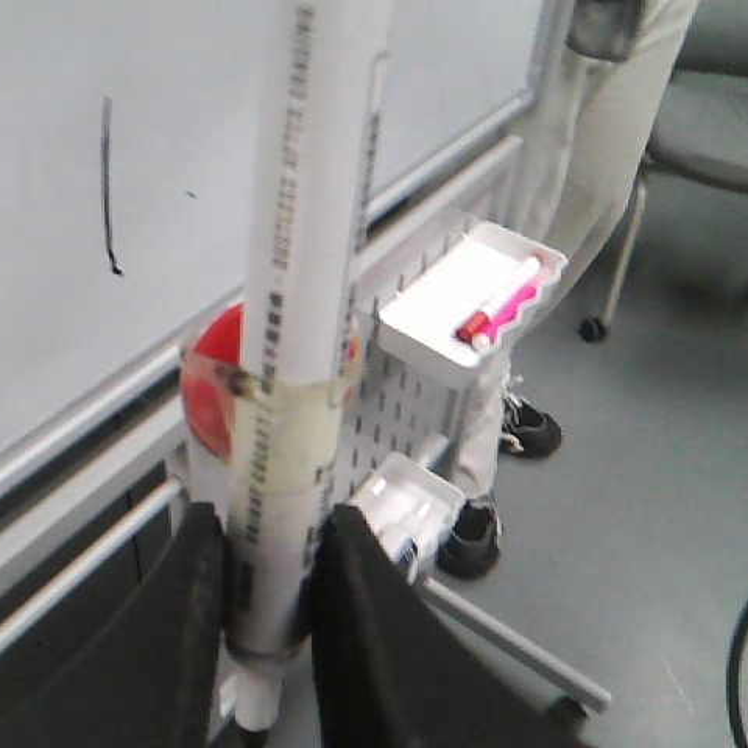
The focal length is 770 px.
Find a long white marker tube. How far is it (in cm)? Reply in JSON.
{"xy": [328, 45], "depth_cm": 8.5}
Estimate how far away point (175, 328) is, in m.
0.380
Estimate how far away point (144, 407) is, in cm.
39.5
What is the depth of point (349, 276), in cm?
9.8
